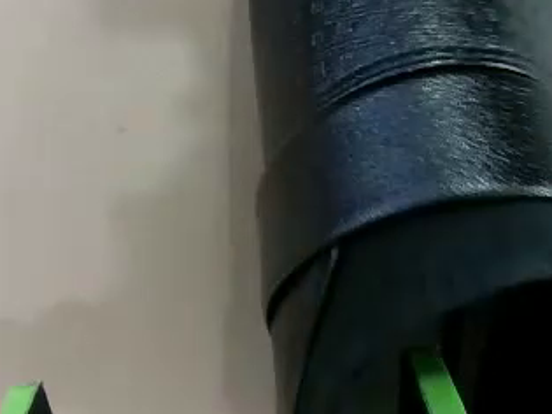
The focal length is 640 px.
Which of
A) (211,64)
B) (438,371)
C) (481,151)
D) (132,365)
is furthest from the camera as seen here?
(132,365)

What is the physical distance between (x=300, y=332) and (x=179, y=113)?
9.1 centimetres

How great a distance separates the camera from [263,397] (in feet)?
0.65

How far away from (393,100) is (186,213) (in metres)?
0.09

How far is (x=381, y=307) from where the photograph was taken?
0.09 metres

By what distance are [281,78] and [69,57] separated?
0.07 m

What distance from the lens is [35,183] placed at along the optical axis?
0.568 ft

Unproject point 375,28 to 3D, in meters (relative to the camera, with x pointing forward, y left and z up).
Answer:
(0.108, -0.018, 0.031)

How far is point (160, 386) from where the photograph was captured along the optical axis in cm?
19.4

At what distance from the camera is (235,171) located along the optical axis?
17.9 cm

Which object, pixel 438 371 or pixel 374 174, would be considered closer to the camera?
pixel 374 174

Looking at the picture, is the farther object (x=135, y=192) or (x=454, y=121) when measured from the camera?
(x=135, y=192)

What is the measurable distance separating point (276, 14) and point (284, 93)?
1.8 cm

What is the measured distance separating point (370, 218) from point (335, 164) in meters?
0.01

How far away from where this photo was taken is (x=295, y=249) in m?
0.10

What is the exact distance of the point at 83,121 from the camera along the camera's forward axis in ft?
0.56

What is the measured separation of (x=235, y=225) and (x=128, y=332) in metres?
0.05

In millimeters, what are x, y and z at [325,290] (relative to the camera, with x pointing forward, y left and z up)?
(96, -8, -13)

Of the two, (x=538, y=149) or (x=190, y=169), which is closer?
(x=538, y=149)

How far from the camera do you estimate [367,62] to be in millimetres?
106

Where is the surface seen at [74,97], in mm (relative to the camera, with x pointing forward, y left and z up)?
(168, 55, 30)

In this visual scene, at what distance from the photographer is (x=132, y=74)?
0.17 metres

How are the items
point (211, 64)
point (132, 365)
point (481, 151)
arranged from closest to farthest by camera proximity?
point (481, 151)
point (211, 64)
point (132, 365)
